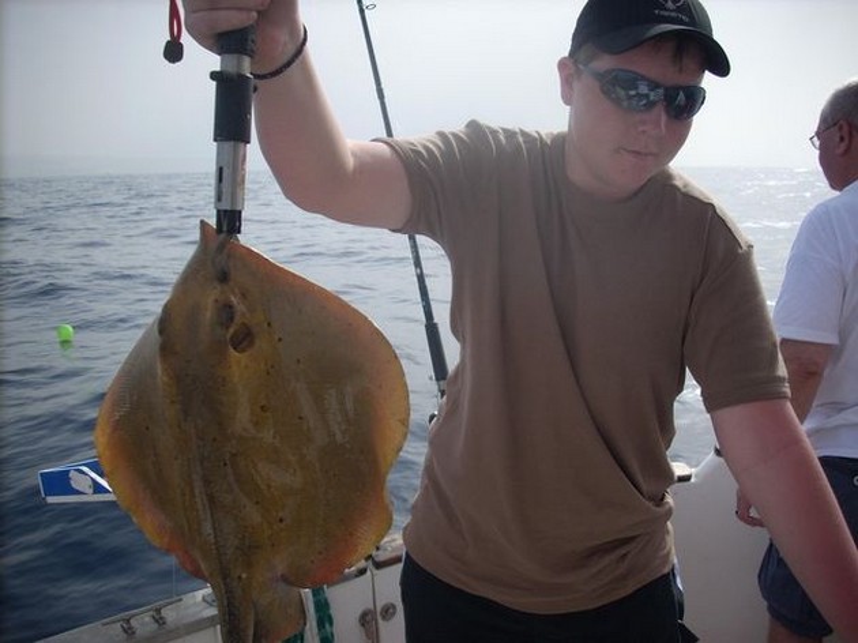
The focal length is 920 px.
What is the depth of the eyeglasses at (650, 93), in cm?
109.4
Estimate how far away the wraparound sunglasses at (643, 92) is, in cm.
109.4
